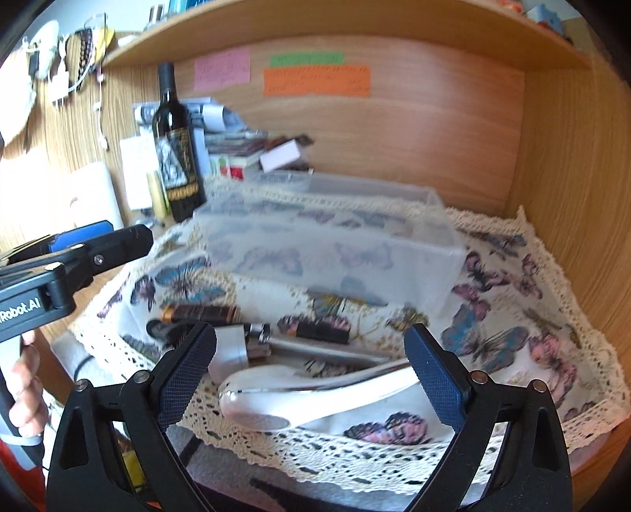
Under 190mm from the camera, the white adapter at (231, 348)? Write 1 for yes and 0 for no. -> 1
Roughly how far is the metal pen at (327, 352) from the white adapter at (231, 348) in the actual scene? -> 71mm.
Please tell me the depth of the metal pen at (327, 352) as seen from the camera. -> 173mm.
In this picture, how far from the camera is pixel (477, 159)? -> 357mm.
